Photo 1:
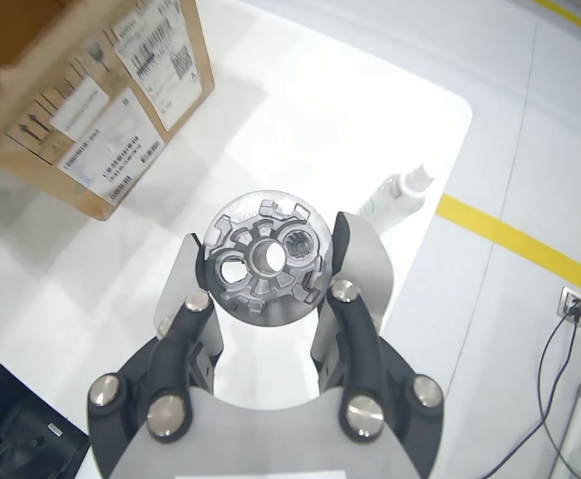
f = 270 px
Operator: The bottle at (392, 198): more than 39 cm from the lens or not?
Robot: no
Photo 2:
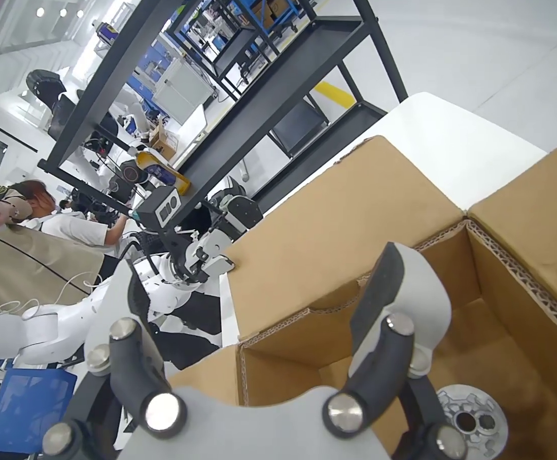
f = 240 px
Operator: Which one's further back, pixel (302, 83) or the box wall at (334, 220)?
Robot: pixel (302, 83)
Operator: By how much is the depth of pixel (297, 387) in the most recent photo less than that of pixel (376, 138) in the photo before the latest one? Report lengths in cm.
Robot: 8.2 cm
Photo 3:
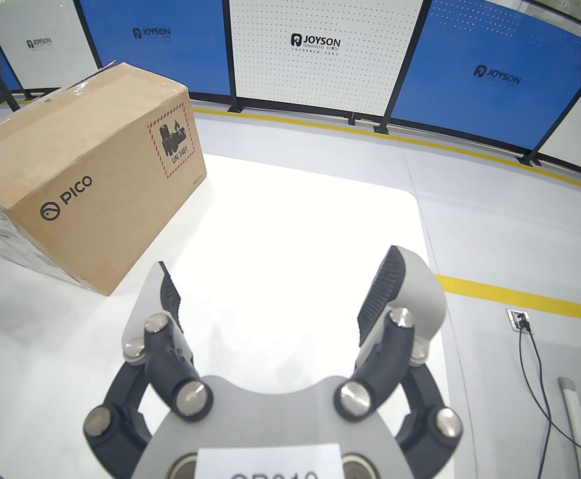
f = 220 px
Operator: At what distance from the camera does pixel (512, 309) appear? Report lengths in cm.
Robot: 106.2 cm
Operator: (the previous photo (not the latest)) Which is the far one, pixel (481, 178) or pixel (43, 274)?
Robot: pixel (43, 274)
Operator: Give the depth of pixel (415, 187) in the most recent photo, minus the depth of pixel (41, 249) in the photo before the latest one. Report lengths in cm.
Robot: 88.2 cm
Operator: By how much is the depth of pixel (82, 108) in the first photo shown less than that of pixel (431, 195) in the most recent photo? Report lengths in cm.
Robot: 133.5 cm
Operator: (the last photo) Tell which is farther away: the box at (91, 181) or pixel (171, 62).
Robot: pixel (171, 62)
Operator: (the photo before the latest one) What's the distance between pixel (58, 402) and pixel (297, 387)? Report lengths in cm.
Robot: 145.8 cm
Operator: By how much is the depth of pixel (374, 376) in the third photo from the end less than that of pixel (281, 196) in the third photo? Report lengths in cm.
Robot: 36.3 cm
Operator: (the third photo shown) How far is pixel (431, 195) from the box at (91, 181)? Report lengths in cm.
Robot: 183.8 cm
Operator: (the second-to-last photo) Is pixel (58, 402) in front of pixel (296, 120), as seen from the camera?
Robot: yes
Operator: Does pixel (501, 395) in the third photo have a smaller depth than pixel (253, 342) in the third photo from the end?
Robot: no
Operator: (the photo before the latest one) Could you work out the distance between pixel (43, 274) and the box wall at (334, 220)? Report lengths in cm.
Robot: 88.9 cm
